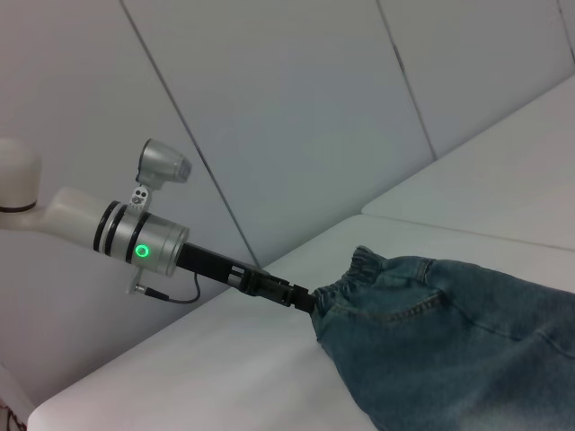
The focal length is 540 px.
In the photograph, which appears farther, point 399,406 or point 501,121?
point 501,121

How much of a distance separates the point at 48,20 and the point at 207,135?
0.26 meters

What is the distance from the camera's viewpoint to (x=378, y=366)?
50.0cm

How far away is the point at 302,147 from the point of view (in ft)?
2.96

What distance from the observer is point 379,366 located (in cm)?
50.0

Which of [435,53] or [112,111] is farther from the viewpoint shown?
[435,53]

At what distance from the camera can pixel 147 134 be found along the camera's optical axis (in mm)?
804

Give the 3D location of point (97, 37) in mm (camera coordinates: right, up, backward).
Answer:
(-270, 250, -759)

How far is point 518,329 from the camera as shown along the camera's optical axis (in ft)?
1.54

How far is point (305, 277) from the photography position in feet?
2.59

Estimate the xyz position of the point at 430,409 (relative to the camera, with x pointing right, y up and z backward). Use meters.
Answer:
(0.108, -0.151, -0.430)

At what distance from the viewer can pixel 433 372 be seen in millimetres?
469

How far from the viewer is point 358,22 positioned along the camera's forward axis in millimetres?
903

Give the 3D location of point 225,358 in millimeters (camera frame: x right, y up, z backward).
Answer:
(-82, -174, -672)

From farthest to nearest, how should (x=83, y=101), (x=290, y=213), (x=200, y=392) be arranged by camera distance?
(x=290, y=213) > (x=83, y=101) > (x=200, y=392)

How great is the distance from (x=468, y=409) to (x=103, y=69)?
638mm

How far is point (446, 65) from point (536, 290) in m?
0.60

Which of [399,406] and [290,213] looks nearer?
[399,406]

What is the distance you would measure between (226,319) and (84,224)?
0.32 metres

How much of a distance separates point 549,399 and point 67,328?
65.6cm

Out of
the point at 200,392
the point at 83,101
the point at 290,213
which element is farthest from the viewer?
the point at 290,213

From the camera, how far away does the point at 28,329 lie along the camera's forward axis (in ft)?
2.55

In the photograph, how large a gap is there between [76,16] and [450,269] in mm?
591
